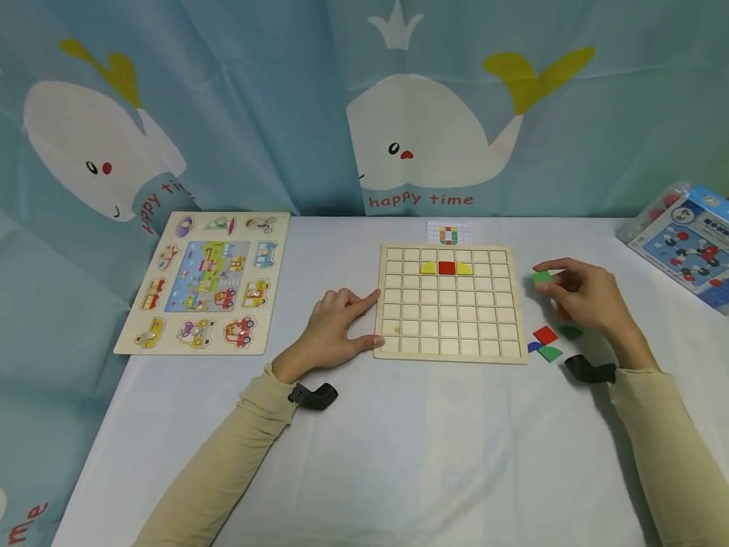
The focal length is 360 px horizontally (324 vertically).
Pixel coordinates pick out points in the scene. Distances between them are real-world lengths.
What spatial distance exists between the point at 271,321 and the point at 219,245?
198 mm

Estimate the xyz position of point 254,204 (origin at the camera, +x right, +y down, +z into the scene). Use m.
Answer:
(-0.200, -0.139, 0.668)

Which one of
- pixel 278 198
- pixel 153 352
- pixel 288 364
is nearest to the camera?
pixel 288 364

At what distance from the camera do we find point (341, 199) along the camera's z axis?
68.6cm

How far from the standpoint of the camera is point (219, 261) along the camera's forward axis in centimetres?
63.6

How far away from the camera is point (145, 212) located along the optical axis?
67.1cm

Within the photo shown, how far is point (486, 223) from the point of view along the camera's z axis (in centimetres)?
64.8

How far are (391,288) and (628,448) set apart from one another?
38.6cm

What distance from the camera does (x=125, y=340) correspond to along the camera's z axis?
56.4cm

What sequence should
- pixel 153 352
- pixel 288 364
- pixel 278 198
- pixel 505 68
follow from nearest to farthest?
1. pixel 505 68
2. pixel 288 364
3. pixel 153 352
4. pixel 278 198

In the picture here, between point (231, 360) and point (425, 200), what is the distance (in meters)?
0.421

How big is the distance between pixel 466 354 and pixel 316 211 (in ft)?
1.339

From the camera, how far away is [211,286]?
1.998ft

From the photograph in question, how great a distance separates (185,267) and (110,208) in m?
0.143

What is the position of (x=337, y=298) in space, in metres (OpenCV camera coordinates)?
(-0.040, 0.042, 0.549)

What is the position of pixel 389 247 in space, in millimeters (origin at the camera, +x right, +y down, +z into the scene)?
(43, -50, 627)

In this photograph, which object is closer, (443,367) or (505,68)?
(505,68)

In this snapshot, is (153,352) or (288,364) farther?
(153,352)

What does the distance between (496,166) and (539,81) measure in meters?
0.149

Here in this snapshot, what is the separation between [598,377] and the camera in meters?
0.447

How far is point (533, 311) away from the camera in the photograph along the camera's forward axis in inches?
21.41

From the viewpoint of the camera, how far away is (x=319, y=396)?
472mm

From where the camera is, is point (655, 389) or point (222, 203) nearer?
point (655, 389)
